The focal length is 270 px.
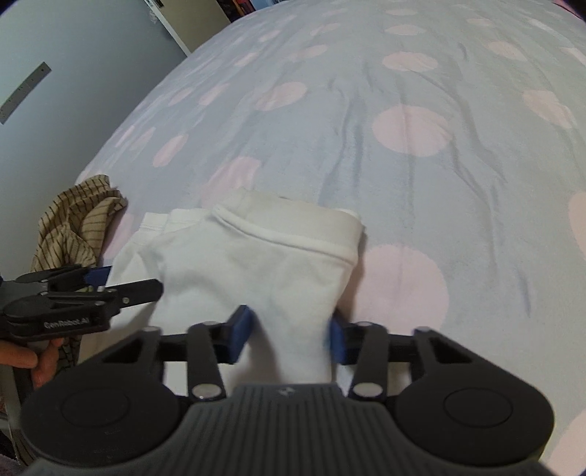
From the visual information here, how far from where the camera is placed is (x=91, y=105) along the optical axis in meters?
1.12

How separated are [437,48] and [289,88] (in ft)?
0.63

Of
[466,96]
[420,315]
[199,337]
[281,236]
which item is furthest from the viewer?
[466,96]

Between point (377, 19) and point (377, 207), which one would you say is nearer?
point (377, 207)

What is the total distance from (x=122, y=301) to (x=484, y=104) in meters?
0.32

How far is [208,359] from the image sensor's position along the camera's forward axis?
0.07 metres

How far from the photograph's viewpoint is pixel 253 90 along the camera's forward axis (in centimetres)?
32.5

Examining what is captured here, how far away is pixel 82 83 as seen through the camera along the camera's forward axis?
1.02 meters

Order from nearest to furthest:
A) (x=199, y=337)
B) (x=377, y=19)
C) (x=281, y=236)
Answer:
(x=199, y=337), (x=281, y=236), (x=377, y=19)

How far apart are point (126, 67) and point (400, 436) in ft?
6.32

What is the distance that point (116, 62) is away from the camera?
3.766 feet

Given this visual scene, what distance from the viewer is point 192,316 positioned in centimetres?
15.8

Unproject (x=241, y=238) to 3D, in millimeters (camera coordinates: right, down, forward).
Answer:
(-26, -5, 154)

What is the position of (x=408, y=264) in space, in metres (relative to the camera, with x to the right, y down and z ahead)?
(0.061, 0.009, 0.130)

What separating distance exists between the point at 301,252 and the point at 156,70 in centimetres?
191.2

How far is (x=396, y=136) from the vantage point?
7.06 inches

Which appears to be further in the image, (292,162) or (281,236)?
(292,162)

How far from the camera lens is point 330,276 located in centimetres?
12.4

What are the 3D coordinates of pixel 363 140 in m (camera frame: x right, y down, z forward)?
(0.056, -0.079, 0.189)

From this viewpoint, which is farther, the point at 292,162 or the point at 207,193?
the point at 207,193

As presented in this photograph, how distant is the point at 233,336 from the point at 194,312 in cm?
6.8

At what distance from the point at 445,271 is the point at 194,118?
38.3 cm

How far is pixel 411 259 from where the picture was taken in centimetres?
13.1
